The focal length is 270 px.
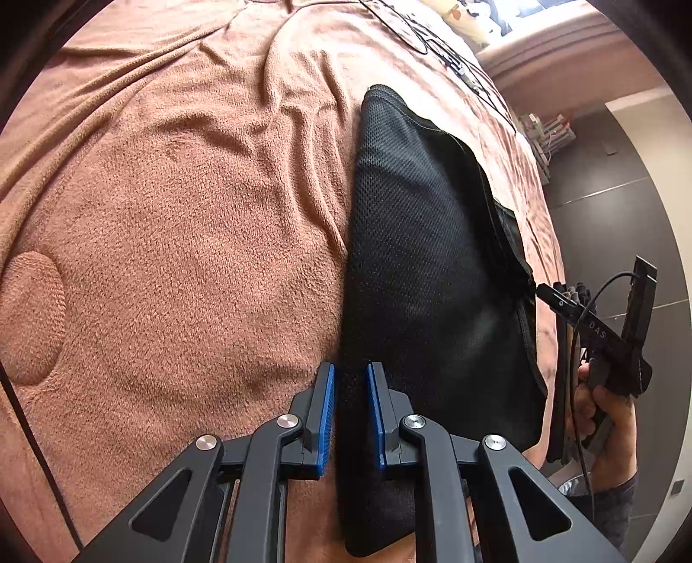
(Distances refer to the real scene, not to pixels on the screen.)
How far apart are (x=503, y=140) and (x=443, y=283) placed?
0.432 metres

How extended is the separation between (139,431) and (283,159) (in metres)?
0.133

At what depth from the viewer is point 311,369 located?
0.108 meters

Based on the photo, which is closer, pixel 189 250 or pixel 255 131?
pixel 189 250

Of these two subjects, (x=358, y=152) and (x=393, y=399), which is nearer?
(x=393, y=399)

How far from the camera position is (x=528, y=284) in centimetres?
22.7

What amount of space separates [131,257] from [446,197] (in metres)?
0.203

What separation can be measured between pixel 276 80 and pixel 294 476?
0.637ft

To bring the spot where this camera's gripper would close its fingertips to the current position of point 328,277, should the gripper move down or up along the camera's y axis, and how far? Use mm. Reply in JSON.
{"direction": "up", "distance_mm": 45}

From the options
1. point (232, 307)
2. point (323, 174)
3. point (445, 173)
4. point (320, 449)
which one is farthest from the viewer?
point (445, 173)

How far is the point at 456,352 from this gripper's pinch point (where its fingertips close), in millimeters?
80

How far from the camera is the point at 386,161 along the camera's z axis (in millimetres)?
151

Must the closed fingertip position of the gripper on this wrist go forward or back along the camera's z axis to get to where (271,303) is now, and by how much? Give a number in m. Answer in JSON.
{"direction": "back", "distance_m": 0.029}

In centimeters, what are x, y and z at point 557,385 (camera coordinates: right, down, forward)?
(39.5, 16.1, 36.3)

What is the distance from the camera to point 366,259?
13.0cm

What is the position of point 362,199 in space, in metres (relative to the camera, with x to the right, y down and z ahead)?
(0.009, -0.054, 0.137)

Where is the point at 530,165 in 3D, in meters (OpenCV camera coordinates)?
(0.399, -0.292, 0.421)

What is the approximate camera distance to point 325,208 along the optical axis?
0.123m

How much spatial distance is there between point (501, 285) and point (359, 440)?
0.622ft

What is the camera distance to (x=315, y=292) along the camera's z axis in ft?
0.382

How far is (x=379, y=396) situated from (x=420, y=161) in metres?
0.167

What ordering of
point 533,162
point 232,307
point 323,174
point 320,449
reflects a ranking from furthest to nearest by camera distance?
point 533,162, point 323,174, point 232,307, point 320,449

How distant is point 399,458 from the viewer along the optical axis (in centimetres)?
6.6

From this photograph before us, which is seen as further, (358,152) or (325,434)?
(358,152)

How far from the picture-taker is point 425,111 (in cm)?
23.6

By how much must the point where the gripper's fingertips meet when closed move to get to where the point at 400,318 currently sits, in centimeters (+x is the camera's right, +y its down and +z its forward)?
(2.8, -2.5, 0.5)

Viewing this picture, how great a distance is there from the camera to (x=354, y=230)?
131mm
